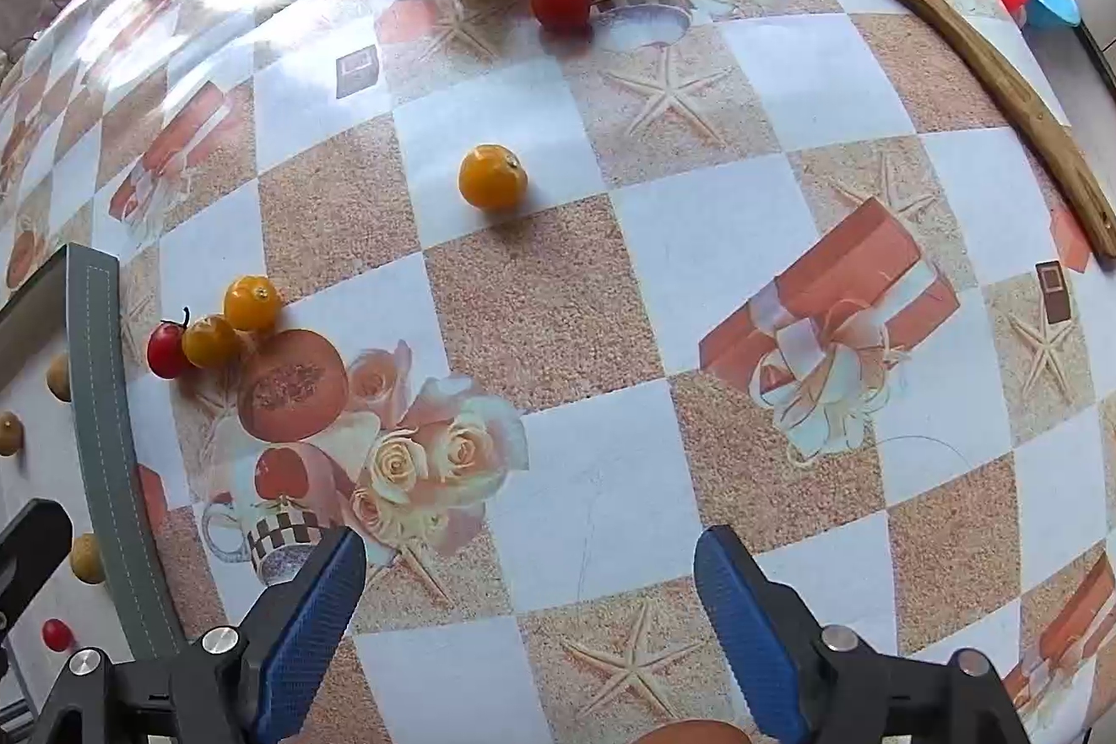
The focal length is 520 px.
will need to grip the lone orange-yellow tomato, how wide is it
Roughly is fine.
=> roughly 2cm
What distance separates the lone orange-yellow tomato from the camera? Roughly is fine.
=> roughly 15cm
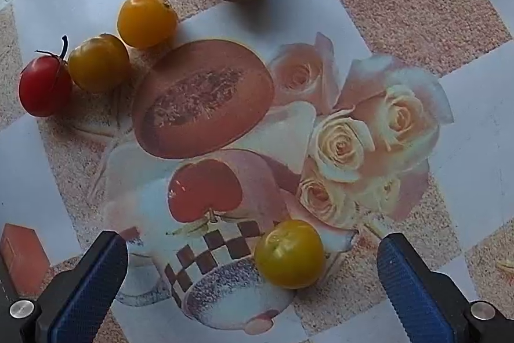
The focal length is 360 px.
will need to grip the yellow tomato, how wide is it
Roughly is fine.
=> roughly 2cm
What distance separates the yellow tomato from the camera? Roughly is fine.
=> roughly 10cm
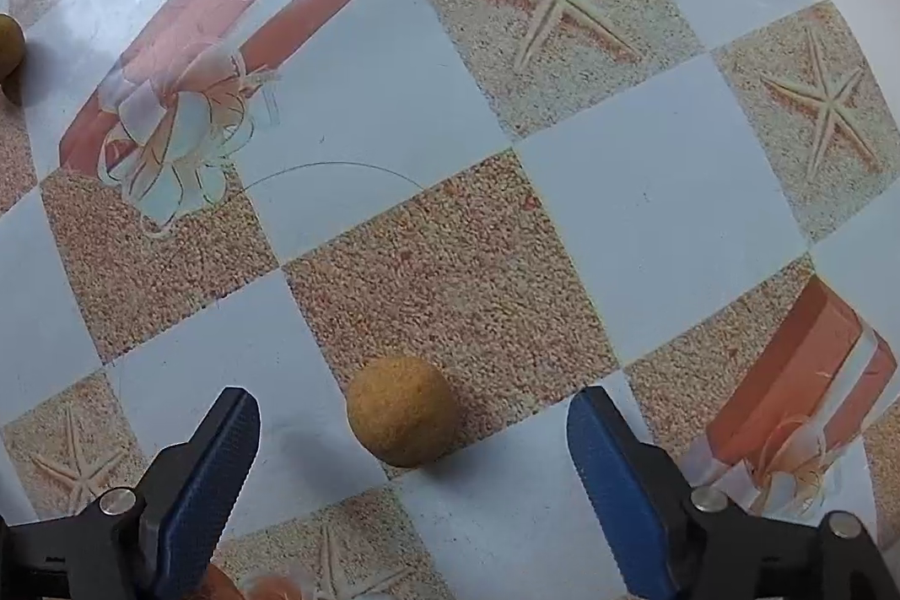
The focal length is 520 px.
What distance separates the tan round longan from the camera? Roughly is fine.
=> roughly 11cm
